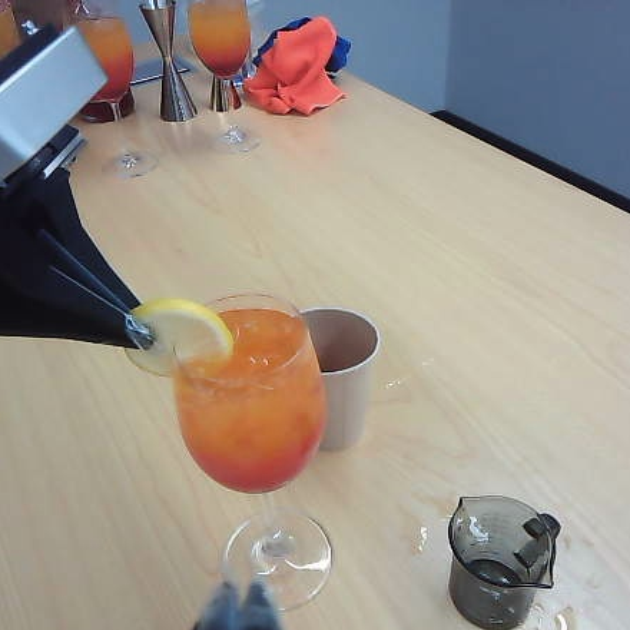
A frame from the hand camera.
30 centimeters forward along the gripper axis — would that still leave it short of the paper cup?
Yes.

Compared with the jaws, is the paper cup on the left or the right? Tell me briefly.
Right, no doubt.

